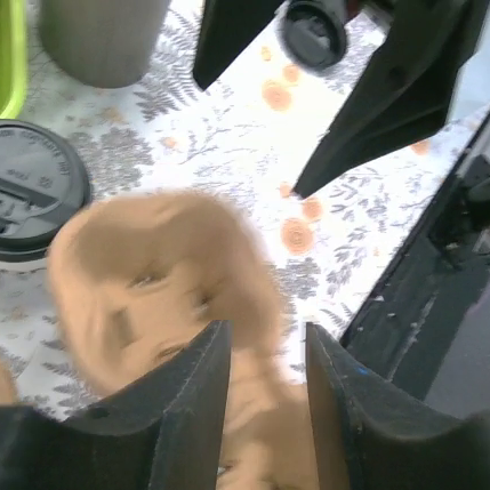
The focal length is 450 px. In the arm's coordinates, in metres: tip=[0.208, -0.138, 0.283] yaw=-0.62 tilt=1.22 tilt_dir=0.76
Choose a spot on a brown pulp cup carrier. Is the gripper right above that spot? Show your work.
Brown pulp cup carrier: at (146, 268)
Going straight down, the gripper lands at: (123, 380)
Offset right in the image: about -0.021 m, ignoring height (the point only appears right of the landing spot because of the viewpoint)
Offset up in the image: about 0.049 m
Image right, in the arm's axes = (cos(yaw), sin(yaw)) = (cos(-0.62), sin(-0.62)) = (0.814, -0.581)
Image up, in the arm's axes = (-sin(yaw), cos(yaw)) = (0.581, 0.814)
Move = offset right * image right + offset up * image up = -0.021 * (0.814, -0.581) + 0.049 * (0.581, 0.814) = (0.011, 0.052) m
Target = tip + move = (0.208, -0.138) + (0.011, 0.052) = (0.219, -0.086) m
Distance to move = sqrt(0.011^2 + 0.052^2) = 0.053 m
Lined up (within 0.02 m)? 0.053 >= 0.02, so no
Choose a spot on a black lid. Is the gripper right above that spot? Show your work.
Black lid: at (7, 182)
Going straight down, the gripper lands at: (123, 380)
Offset right in the image: about -0.098 m
Offset up in the image: about 0.103 m
Image right, in the arm's axes = (cos(yaw), sin(yaw)) = (cos(-0.62), sin(-0.62)) = (0.814, -0.581)
Image up, in the arm's axes = (-sin(yaw), cos(yaw)) = (0.581, 0.814)
Move = offset right * image right + offset up * image up = -0.098 * (0.814, -0.581) + 0.103 * (0.581, 0.814) = (-0.020, 0.141) m
Target = tip + move = (0.208, -0.138) + (-0.020, 0.141) = (0.188, 0.003) m
Distance to move = sqrt((-0.020)^2 + 0.141^2) = 0.142 m
Lined up (within 0.02 m)? 0.142 >= 0.02, so no
